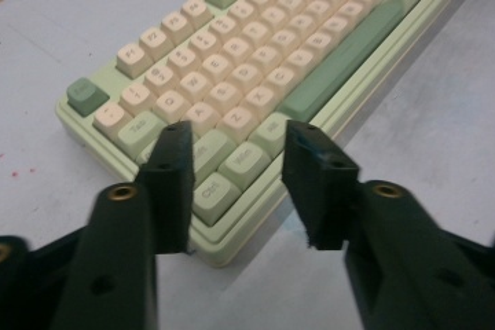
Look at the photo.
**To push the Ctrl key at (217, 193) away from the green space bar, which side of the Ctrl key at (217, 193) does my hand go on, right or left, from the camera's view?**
right

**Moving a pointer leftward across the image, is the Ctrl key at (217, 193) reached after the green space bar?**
yes

